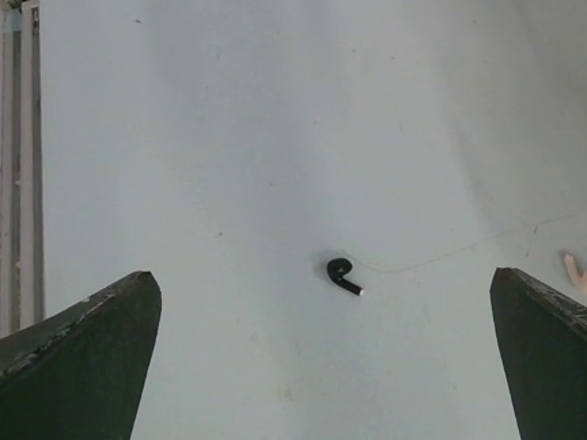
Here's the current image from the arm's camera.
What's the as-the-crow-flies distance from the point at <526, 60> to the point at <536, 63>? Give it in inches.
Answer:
0.3
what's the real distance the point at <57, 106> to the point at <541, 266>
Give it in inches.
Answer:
16.6
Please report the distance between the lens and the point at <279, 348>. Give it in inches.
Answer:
16.2
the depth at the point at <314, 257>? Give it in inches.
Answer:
16.9
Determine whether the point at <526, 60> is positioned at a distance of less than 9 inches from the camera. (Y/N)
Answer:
N.
